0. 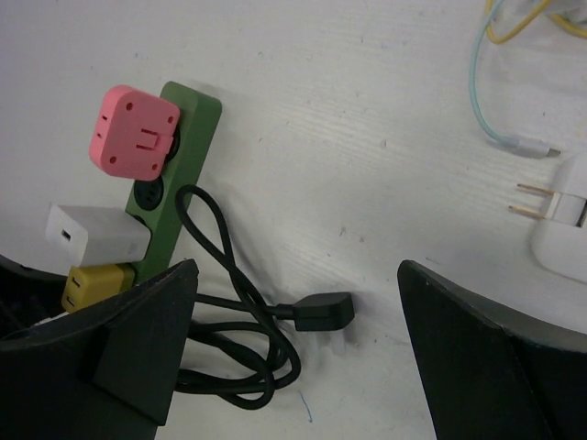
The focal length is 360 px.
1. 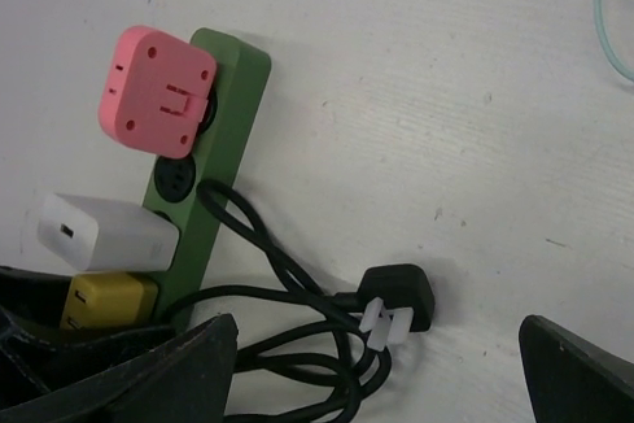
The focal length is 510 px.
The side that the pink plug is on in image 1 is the left.
